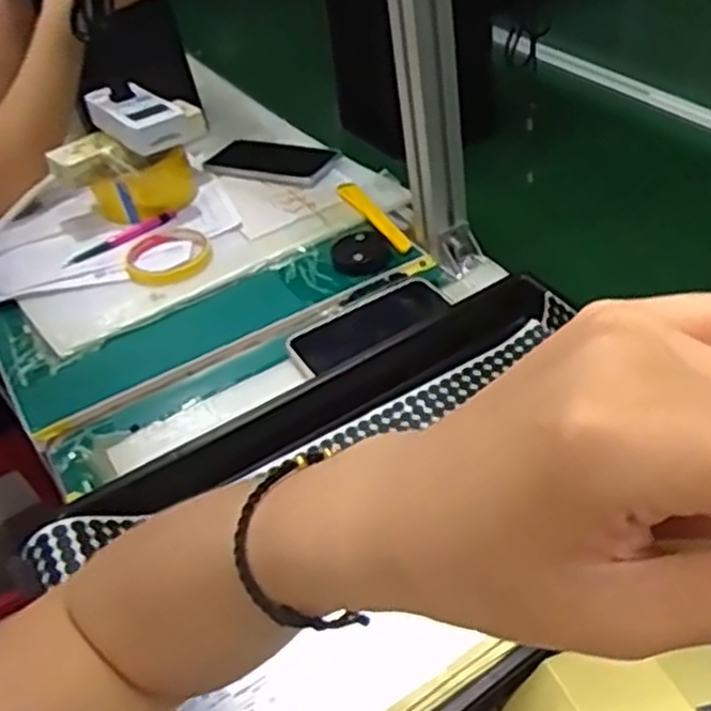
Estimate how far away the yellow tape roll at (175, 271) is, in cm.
85.3
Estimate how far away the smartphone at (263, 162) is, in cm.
101.2
